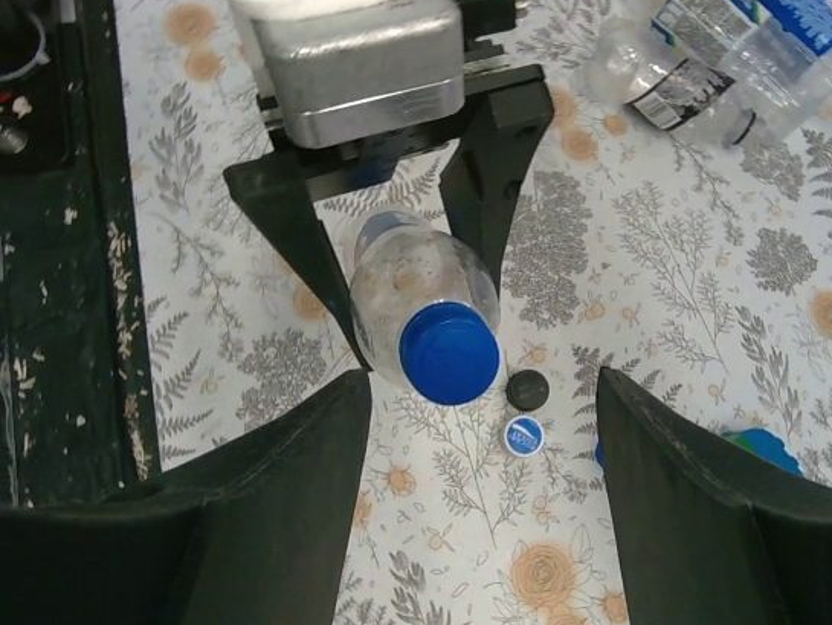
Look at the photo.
Query: Does moving the blue label at (802, 6) to the image centre require increasing its x-coordinate?
Result: No.
Query: If the arm is centered on the bottle at (632, 69) and needs to be centered on the blue label at (802, 6), does it move right or left in the camera view?
Result: Right.
Query: When the bottle at (632, 69) is dragged toward the photo's centre, which side of it leads, left or right?
Result: Left.
